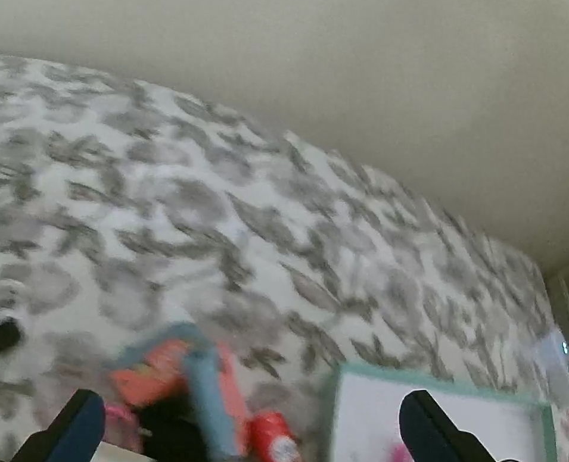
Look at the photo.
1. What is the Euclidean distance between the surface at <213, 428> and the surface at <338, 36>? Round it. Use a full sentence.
Measured in 3D, the distance from the surface at <213, 428> to the surface at <338, 36> is 0.44 meters.
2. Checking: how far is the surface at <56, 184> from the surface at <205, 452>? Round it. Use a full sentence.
Measured point to point, the surface at <56, 184> and the surface at <205, 452> are 0.26 meters apart.
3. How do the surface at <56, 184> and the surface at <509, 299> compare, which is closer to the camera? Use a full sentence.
In the comparison between the surface at <56, 184> and the surface at <509, 299>, the closer to the camera is the surface at <56, 184>.
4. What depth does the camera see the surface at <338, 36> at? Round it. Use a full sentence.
The camera is separated from the surface at <338, 36> by 0.41 meters.
